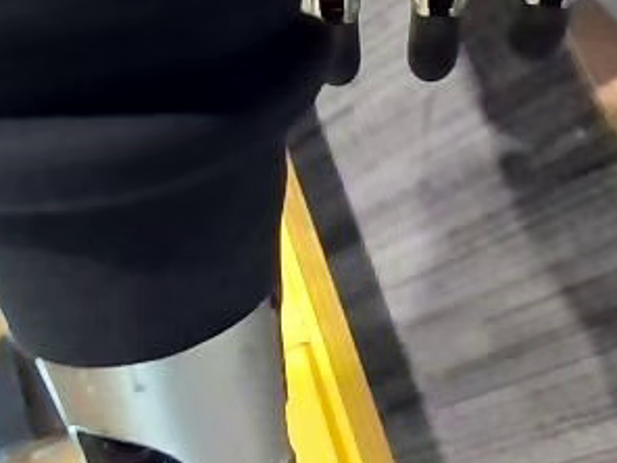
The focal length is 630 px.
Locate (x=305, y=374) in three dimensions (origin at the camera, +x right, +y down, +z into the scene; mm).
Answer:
(-2, 115, 515)

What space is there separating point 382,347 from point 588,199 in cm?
27.1

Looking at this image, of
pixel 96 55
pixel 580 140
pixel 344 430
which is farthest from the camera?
pixel 580 140

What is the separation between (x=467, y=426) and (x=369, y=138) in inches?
13.21

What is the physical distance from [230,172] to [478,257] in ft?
2.076

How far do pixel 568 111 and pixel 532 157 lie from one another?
0.183 ft

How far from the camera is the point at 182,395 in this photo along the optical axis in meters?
0.061

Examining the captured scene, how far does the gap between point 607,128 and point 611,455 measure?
0.307m

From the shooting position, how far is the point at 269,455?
0.070m

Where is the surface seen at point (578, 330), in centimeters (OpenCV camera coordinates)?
(26.0, 9.5, 60.0)

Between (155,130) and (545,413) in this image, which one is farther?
(545,413)

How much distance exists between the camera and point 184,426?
62 millimetres

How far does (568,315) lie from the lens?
606 millimetres

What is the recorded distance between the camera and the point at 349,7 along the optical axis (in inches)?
6.03

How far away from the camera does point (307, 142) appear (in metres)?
0.787

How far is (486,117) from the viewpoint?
0.663 meters

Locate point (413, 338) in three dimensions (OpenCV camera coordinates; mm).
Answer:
(116, 117, 692)

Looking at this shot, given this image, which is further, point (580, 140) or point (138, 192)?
point (580, 140)

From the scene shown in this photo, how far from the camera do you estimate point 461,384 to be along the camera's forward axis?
65.9 centimetres

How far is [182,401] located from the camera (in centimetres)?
6.1

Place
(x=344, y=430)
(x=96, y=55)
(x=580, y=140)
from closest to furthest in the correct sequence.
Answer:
(x=96, y=55) < (x=344, y=430) < (x=580, y=140)

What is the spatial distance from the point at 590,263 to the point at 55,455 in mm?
558
